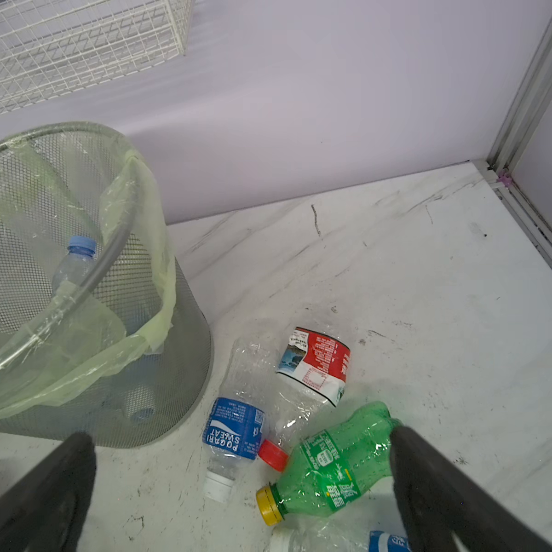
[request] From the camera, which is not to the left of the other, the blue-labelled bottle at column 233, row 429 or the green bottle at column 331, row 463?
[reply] The green bottle
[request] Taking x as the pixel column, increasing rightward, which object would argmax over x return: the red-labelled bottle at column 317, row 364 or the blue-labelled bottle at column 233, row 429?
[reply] The red-labelled bottle
